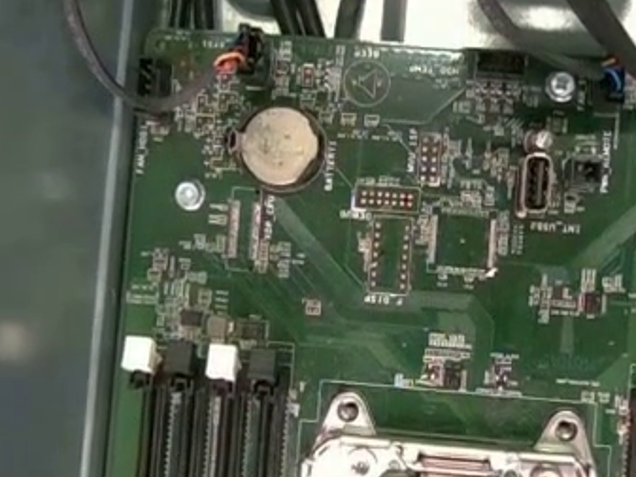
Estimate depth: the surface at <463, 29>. 205 millimeters
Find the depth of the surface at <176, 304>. 202 millimeters
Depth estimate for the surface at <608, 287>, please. 184 millimeters
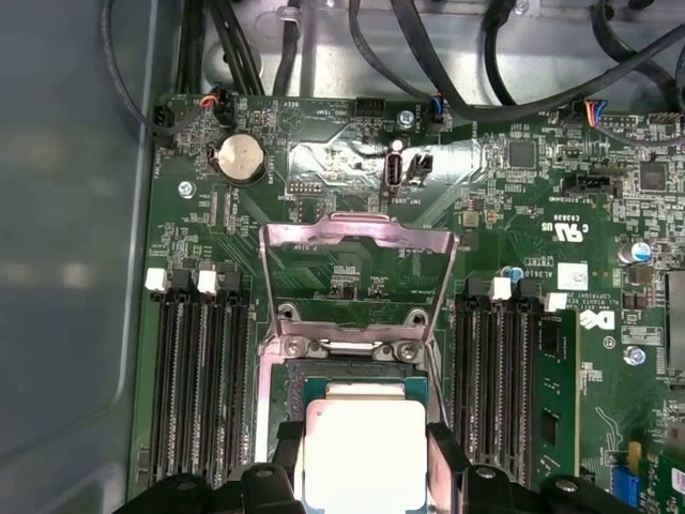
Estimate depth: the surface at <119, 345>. 170 millimeters
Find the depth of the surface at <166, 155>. 186 millimeters
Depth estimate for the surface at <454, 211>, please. 184 millimeters
